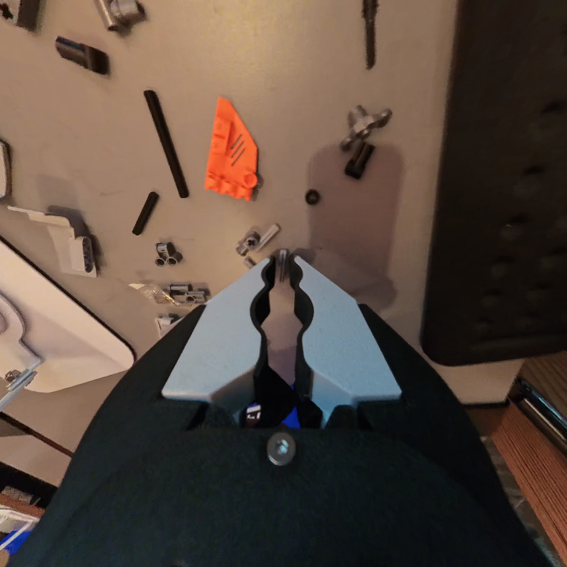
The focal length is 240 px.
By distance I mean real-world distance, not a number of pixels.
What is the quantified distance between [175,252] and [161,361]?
0.100m

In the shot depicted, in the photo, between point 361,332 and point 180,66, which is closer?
point 361,332

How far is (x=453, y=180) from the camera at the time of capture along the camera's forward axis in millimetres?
113

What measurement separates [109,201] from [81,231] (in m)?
0.030

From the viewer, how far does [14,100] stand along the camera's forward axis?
11.4 cm

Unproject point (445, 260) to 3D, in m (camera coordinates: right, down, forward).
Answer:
(0.092, -0.013, 0.135)

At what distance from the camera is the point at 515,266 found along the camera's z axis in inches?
4.91

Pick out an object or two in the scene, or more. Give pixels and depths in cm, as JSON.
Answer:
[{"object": "thin grey pin", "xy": [282, 264], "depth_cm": 15.4}]

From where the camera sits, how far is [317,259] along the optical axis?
154 mm

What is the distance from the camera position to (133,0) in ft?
0.293

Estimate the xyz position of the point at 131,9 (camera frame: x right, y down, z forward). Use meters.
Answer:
(-0.058, -0.104, 0.091)

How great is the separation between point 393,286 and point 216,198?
127mm

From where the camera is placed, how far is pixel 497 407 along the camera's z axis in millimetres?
229

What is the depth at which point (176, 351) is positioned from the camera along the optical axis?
7.5 cm

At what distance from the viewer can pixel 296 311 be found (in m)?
0.111

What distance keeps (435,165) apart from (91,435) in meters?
0.166

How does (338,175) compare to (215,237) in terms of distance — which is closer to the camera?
(338,175)

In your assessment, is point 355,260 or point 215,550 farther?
point 355,260
